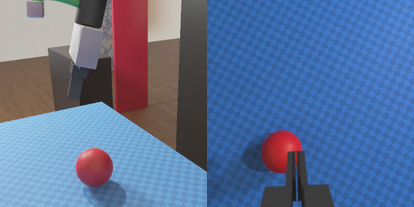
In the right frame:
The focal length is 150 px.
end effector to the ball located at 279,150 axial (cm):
9
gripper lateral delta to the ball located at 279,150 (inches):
1 to the left
